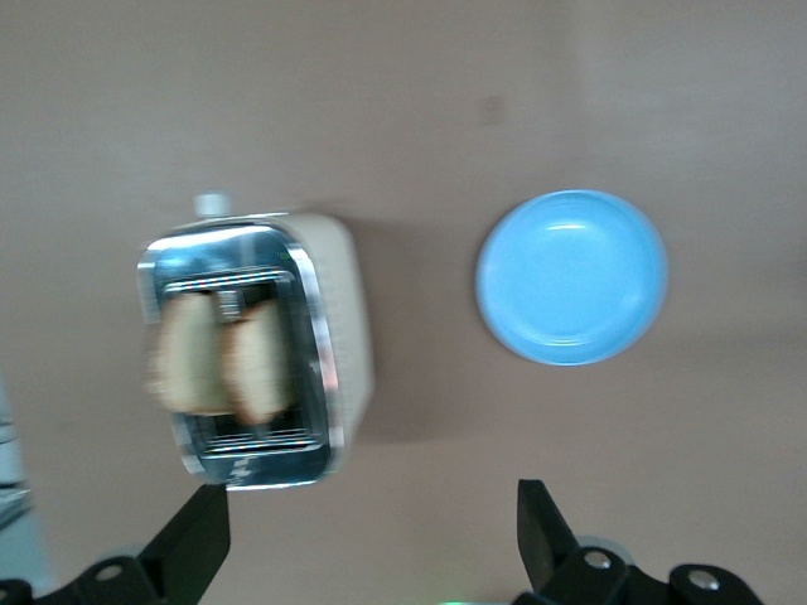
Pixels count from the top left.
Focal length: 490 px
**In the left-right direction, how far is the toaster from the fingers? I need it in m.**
left: 0.054

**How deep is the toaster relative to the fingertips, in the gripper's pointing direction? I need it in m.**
0.301

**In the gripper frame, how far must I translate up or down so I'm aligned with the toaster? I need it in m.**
up: 0.017

